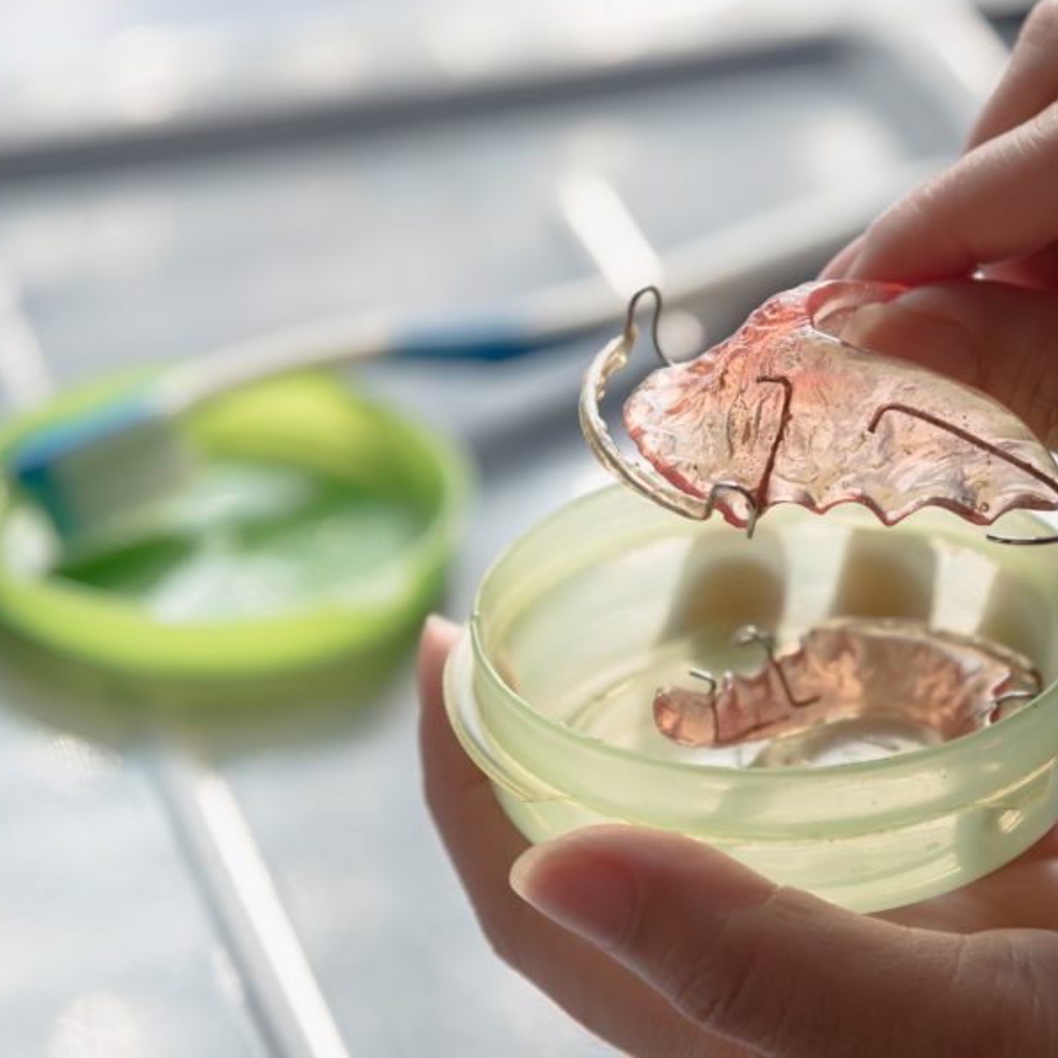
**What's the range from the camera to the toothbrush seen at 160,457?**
54.9 centimetres

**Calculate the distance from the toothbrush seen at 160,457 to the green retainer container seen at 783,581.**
13.9 centimetres

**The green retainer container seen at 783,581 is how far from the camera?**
45.0 centimetres

